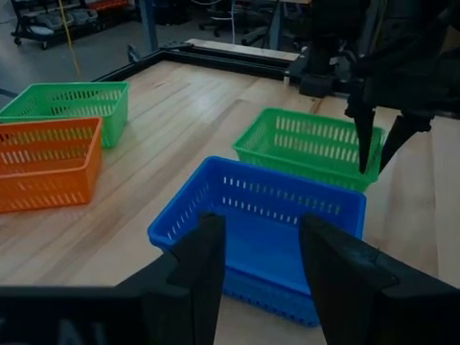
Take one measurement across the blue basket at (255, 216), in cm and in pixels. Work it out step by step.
True size: about 12.0 cm
Opposite edges: (230, 295), (279, 173)
Apparent size = sqrt((279 - 230)^2 + (295 - 173)^2) = 131 px
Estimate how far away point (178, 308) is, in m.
0.050
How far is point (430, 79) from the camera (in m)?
0.249
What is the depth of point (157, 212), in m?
0.349
